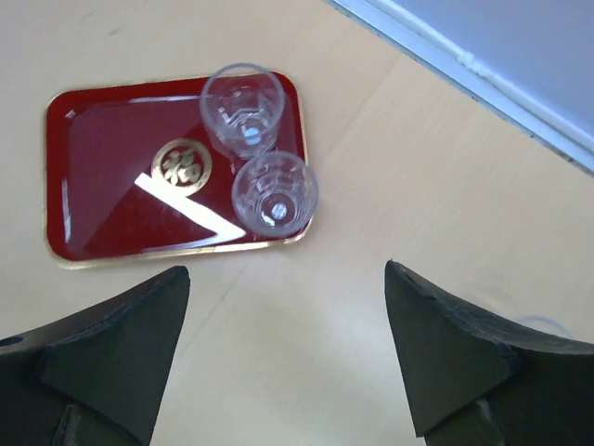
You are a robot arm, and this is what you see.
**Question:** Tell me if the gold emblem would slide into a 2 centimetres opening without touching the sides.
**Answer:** no

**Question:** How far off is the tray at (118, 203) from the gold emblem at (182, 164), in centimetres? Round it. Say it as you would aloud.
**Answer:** seven centimetres

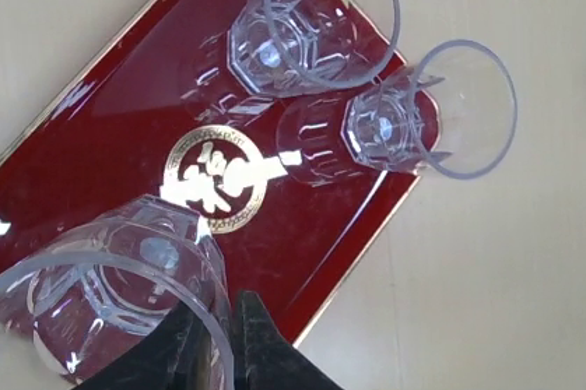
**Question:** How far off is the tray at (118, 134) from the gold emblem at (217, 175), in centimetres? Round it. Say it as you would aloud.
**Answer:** five centimetres

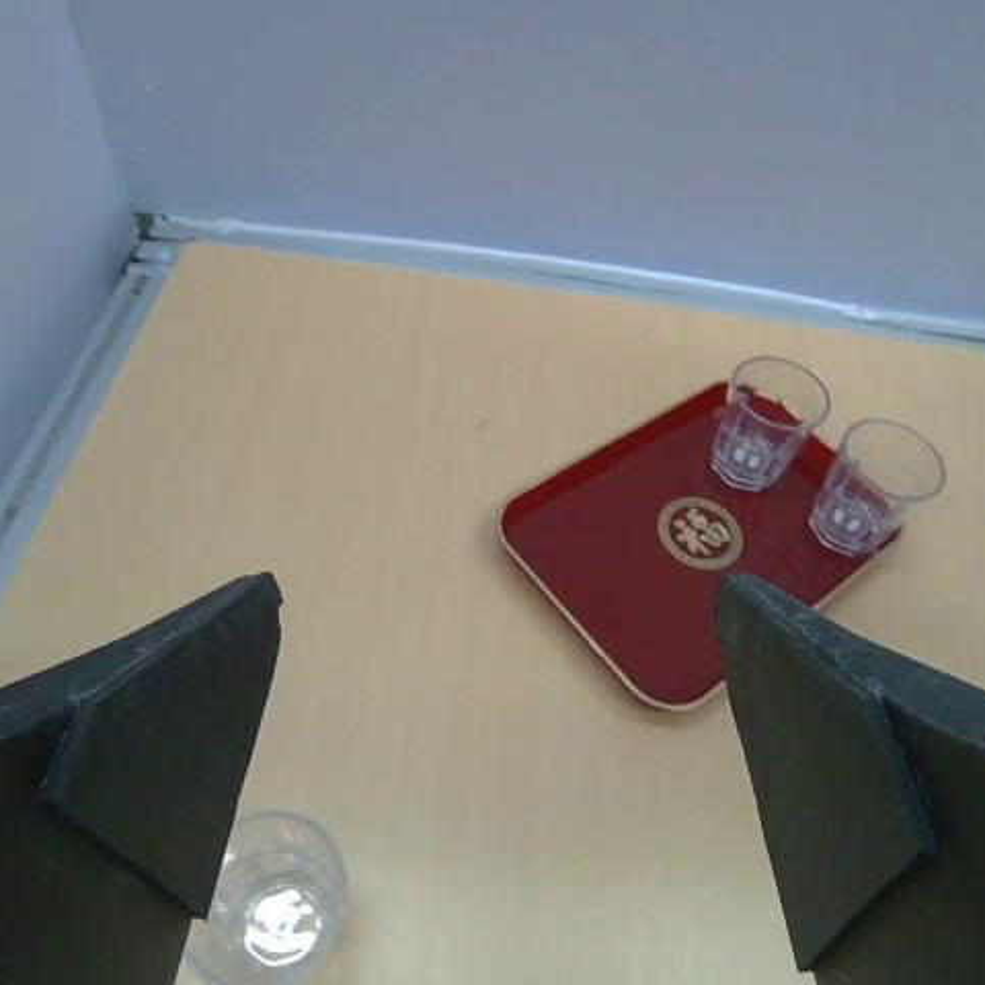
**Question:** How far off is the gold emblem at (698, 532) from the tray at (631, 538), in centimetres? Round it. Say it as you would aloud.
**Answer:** five centimetres

